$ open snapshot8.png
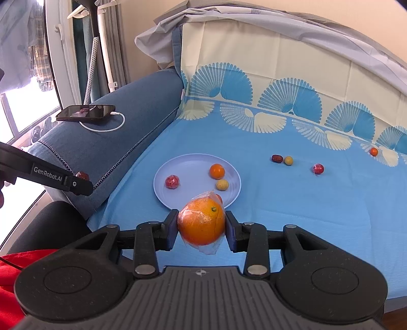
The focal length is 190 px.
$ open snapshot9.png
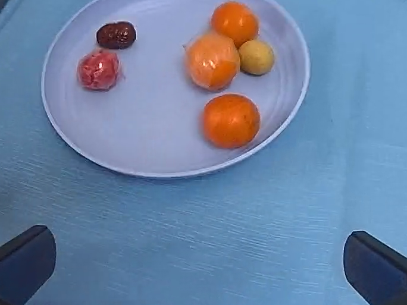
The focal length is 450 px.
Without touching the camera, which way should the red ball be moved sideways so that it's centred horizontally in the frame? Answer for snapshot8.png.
Left.
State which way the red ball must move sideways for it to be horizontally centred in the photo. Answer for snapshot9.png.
Right.
